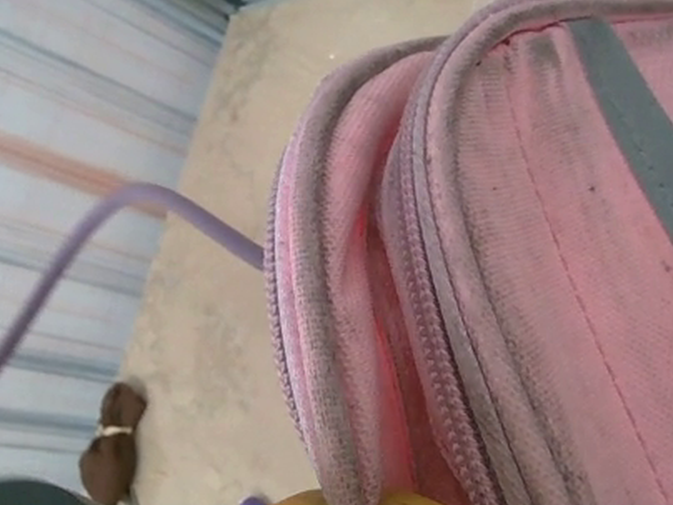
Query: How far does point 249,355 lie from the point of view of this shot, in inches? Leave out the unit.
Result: 22.9
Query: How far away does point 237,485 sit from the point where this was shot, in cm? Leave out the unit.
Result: 54.5
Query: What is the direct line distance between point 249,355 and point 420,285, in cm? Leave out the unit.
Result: 49.8
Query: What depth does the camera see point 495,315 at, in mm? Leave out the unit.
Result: 103
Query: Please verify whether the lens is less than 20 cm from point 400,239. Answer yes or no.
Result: yes
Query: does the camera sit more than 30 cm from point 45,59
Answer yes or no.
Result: yes
